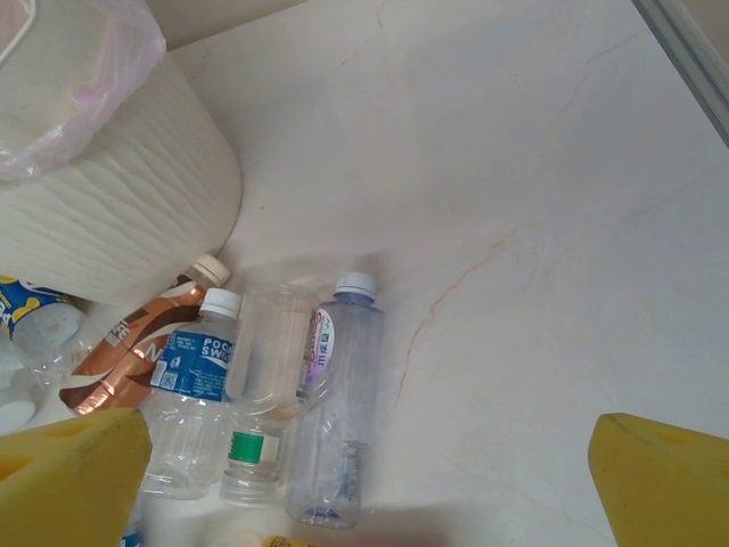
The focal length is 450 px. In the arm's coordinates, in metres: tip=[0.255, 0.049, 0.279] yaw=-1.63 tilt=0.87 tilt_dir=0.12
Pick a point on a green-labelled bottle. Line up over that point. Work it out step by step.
Green-labelled bottle: at (253, 448)
Spot straight below the gripper: (439, 449)
Gap right in the picture ≈ -0.130 m
Gap up in the picture ≈ -0.001 m
Picture right, in the arm's axes = (cos(yaw), sin(yaw)) = (cos(-1.63), sin(-1.63)) = (-0.059, -0.998)
Picture up, in the arm's axes = (-sin(yaw), cos(yaw)) = (0.998, -0.059)
Move = gap right * picture right + gap up * picture up = -0.130 * (-0.059, -0.998) + (-0.001) * (0.998, -0.059) = (0.007, 0.130) m
Target = tip + move = (0.255, 0.049) + (0.007, 0.130) = (0.262, 0.179) m
Distance to move = sqrt(0.007^2 + 0.130^2) = 0.130 m
Lined up already (within 0.02 m)? 0.130 >= 0.02, so no
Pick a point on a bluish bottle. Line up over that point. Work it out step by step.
Bluish bottle: at (336, 399)
Spot straight below the gripper: (439, 449)
Gap right in the picture ≈ -0.069 m
Gap up in the picture ≈ 0.033 m
Picture right, in the arm's axes = (cos(yaw), sin(yaw)) = (cos(-1.63), sin(-1.63)) = (-0.059, -0.998)
Picture up, in the arm's axes = (-sin(yaw), cos(yaw)) = (0.998, -0.059)
Move = gap right * picture right + gap up * picture up = -0.069 * (-0.059, -0.998) + 0.033 * (0.998, -0.059) = (0.037, 0.067) m
Target = tip + move = (0.255, 0.049) + (0.037, 0.067) = (0.292, 0.116) m
Distance to move = sqrt(0.037^2 + 0.067^2) = 0.077 m
Lined up already (within 0.02 m)? 0.077 >= 0.02, so no
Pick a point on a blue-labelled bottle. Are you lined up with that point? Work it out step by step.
Blue-labelled bottle: at (194, 393)
Spot straight below the gripper: (439, 449)
Gap right in the picture ≈ -0.177 m
Gap up in the picture ≈ 0.038 m
Picture right, in the arm's axes = (cos(yaw), sin(yaw)) = (cos(-1.63), sin(-1.63)) = (-0.059, -0.998)
Picture up, in the arm's axes = (-sin(yaw), cos(yaw)) = (0.998, -0.059)
Move = gap right * picture right + gap up * picture up = -0.177 * (-0.059, -0.998) + 0.038 * (0.998, -0.059) = (0.048, 0.174) m
Target = tip + move = (0.255, 0.049) + (0.048, 0.174) = (0.303, 0.223) m
Distance to move = sqrt(0.048^2 + 0.174^2) = 0.180 m
Lined up (within 0.02 m)? 0.180 >= 0.02, so no
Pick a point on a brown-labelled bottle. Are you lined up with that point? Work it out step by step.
Brown-labelled bottle: at (125, 348)
Spot straight below the gripper: (439, 449)
Gap right in the picture ≈ -0.244 m
Gap up in the picture ≈ 0.075 m
Picture right, in the arm's axes = (cos(yaw), sin(yaw)) = (cos(-1.63), sin(-1.63)) = (-0.059, -0.998)
Picture up, in the arm's axes = (-sin(yaw), cos(yaw)) = (0.998, -0.059)
Move = gap right * picture right + gap up * picture up = -0.244 * (-0.059, -0.998) + 0.075 * (0.998, -0.059) = (0.089, 0.239) m
Target = tip + move = (0.255, 0.049) + (0.089, 0.239) = (0.344, 0.288) m
Distance to move = sqrt(0.089^2 + 0.239^2) = 0.255 m
Lined up (within 0.02 m)? 0.255 >= 0.02, so no
